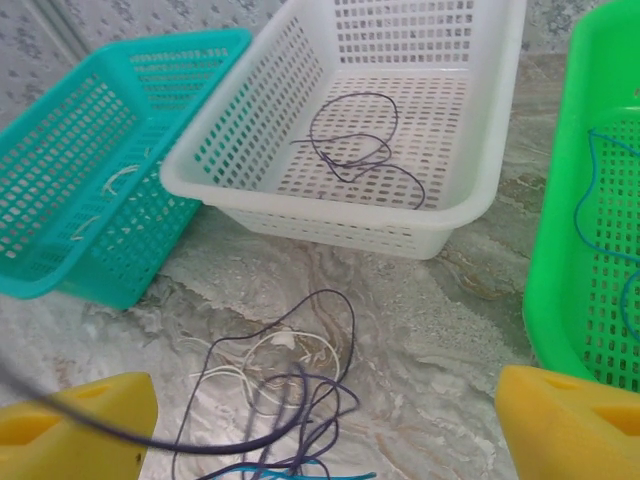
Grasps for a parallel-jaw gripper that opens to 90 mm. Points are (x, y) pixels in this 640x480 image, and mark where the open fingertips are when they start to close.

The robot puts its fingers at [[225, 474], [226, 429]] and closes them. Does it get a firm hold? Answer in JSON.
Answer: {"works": true}

